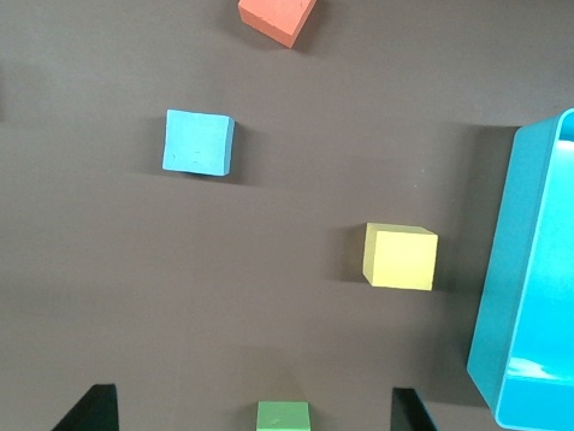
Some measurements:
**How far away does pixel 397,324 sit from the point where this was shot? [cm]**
approx. 55.8 centimetres

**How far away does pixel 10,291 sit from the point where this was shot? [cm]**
approx. 54.4 centimetres

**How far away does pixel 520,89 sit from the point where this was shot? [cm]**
approx. 52.6 centimetres

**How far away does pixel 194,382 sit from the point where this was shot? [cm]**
approx. 56.2 centimetres

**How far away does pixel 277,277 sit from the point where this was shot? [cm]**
approx. 54.8 centimetres

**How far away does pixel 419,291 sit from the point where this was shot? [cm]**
approx. 55.3 centimetres

